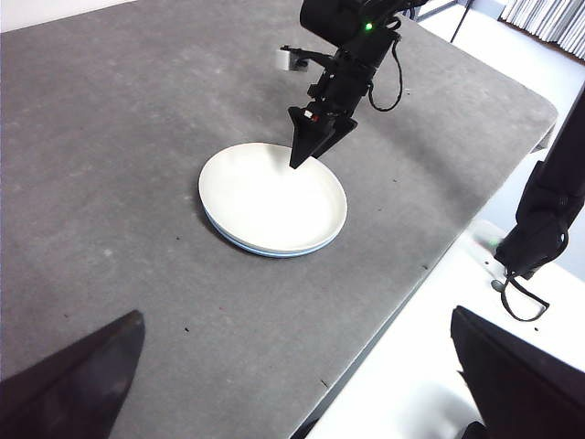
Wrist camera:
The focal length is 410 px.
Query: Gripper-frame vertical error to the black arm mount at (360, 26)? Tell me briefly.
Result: That's 11 centimetres up, gripper frame.
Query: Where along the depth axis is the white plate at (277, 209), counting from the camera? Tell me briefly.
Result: The white plate at (277, 209) sits about 57 centimetres away.
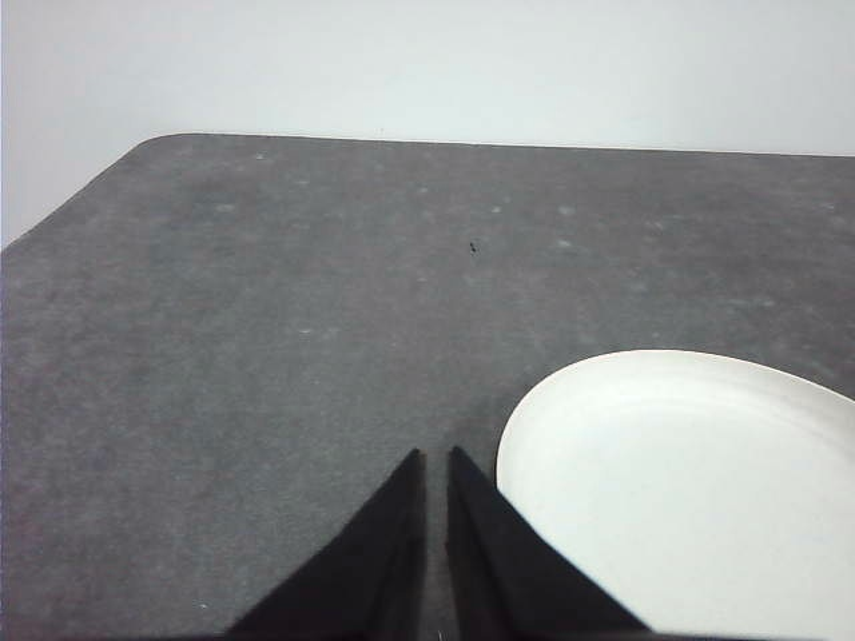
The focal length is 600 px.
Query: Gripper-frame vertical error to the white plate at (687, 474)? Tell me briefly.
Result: That's 10 centimetres down, gripper frame.
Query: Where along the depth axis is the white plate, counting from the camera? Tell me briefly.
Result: The white plate sits about 29 centimetres away.
